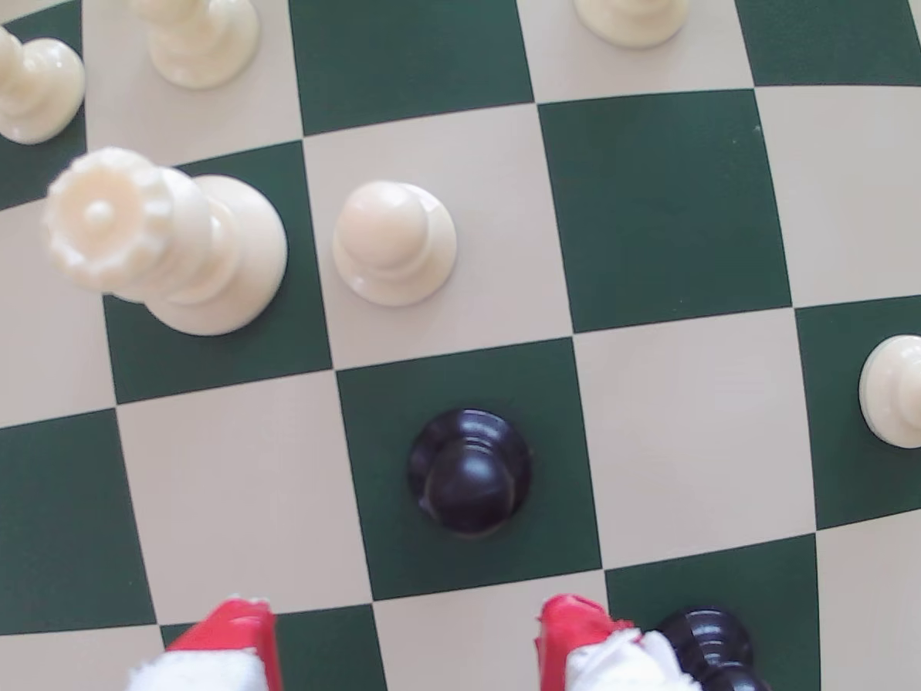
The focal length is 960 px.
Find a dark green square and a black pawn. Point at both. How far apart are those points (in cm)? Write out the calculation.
Dark green square: pixel (658, 157), depth: about 14.4 cm
Black pawn: pixel (472, 452), depth: about 13.6 cm
Gap across the image: about 5.6 cm
Depth gap = 14.4 - 13.6 = 0.8 cm
Straight-line distance = sqrt(gap across the image^2 + depth gap^2) = sqrt(5.6^2 + 0.8^2) = 5.7 cm
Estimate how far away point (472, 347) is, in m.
0.147
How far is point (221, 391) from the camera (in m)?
0.148
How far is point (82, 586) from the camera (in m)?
0.152
